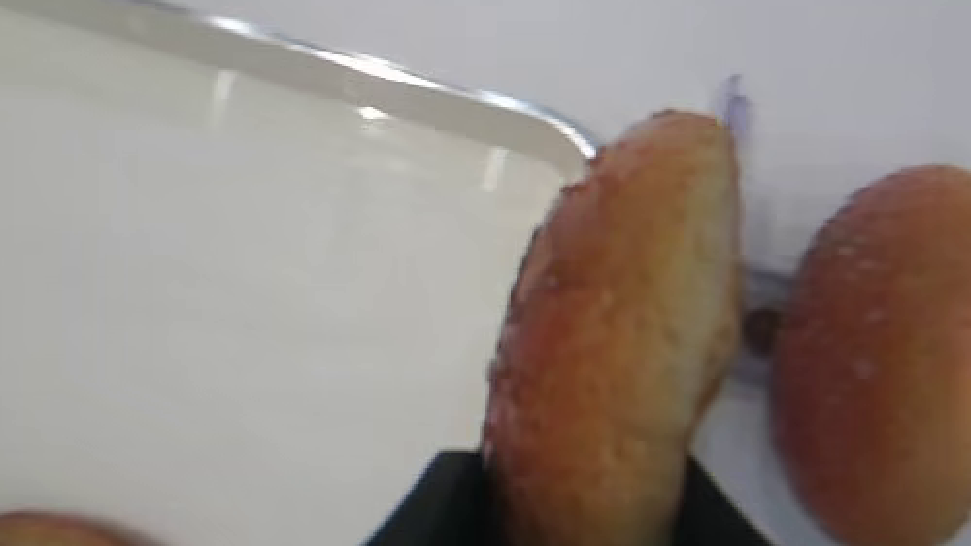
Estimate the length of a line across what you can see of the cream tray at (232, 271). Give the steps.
True size ≈ 14.4 cm
Opposite edges: (132, 527), (267, 38)
Size in pixels = √((267 − 132)² + (527 − 38)²) = 507 px
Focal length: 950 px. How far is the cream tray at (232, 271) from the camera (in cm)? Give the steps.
Depth = focal length × true size / size in pixels = 950 × 14.4 / 507 = 27.0 cm
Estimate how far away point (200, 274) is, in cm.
27.2
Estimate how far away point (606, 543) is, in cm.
9.8
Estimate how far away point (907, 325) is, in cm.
19.2
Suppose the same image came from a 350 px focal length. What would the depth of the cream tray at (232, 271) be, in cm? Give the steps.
Depth = focal length × true size / size in pixels = 350 × 14.4 / 507 = 9.9 cm
